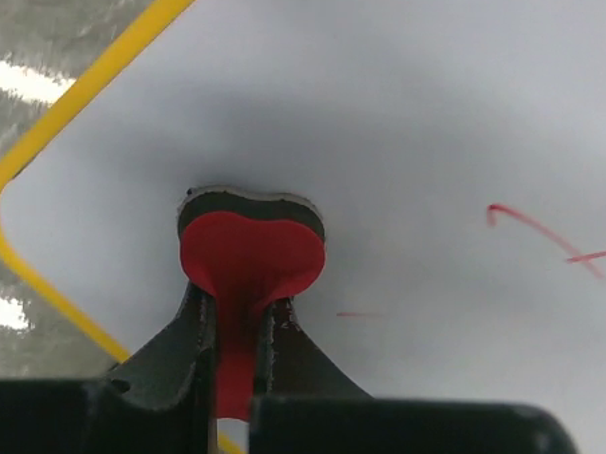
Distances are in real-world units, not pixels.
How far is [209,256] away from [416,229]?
6.2 cm

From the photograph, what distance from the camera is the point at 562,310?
16.6 cm

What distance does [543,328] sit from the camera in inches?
6.67

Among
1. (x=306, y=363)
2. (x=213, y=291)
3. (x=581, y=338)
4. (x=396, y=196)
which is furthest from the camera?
(x=581, y=338)

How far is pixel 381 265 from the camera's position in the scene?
158mm

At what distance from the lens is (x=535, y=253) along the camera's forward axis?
15.7cm

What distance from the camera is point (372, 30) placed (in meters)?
0.127

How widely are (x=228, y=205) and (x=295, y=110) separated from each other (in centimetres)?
3.2

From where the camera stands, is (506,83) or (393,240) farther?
(393,240)

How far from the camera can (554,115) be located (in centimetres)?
13.5

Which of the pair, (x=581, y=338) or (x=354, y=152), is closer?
(x=354, y=152)

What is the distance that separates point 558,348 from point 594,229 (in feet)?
0.142

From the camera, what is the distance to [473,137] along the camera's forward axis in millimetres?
139

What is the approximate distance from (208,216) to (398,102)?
57 millimetres

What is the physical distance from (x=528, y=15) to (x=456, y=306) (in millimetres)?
85

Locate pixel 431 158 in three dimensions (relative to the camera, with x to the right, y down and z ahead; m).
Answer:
(0.034, -0.018, 0.143)

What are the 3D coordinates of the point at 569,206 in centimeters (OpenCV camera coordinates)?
(7.3, -0.6, 14.9)

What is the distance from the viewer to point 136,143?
0.146 meters

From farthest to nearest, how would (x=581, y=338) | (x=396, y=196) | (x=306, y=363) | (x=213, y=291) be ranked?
(x=581, y=338)
(x=396, y=196)
(x=213, y=291)
(x=306, y=363)

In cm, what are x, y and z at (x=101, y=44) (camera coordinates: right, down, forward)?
(-7.4, -6.7, 18.7)

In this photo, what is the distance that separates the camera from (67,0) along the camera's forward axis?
18.1cm

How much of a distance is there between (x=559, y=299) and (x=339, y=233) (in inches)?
2.83
